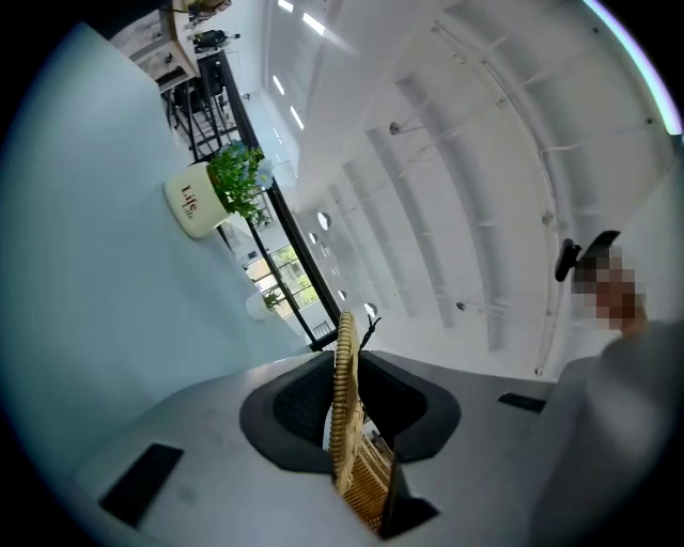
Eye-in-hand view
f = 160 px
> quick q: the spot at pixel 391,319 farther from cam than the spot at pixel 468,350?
Yep
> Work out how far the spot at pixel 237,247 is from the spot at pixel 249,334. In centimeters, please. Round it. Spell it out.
Seven hundred forty-one centimetres
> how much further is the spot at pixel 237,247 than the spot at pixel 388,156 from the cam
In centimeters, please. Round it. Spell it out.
Three hundred nine centimetres
